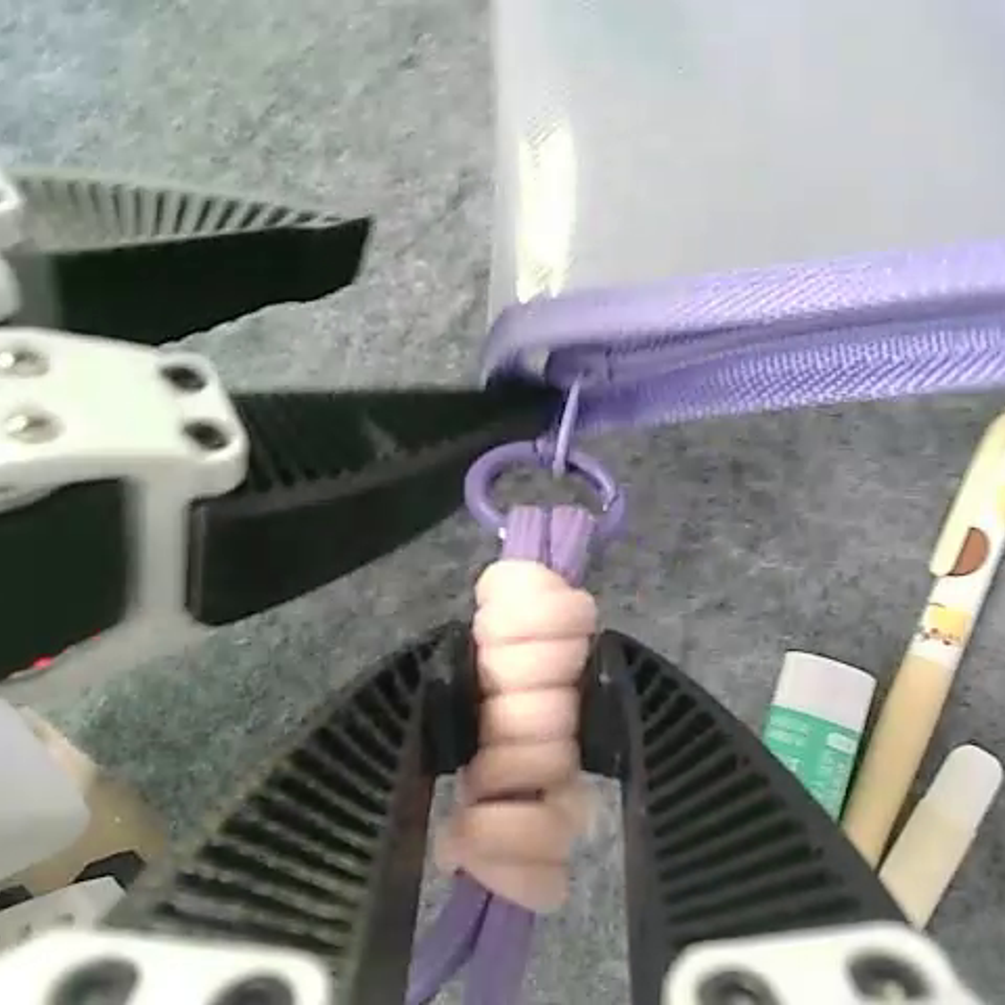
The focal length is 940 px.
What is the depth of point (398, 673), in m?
0.118
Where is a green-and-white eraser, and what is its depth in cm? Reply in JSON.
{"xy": [821, 723], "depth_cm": 20.7}
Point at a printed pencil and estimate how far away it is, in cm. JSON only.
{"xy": [957, 608], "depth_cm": 21.5}
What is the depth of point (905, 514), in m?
0.231
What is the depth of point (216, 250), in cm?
16.0
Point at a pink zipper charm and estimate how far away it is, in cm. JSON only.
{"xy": [524, 723], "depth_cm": 12.5}
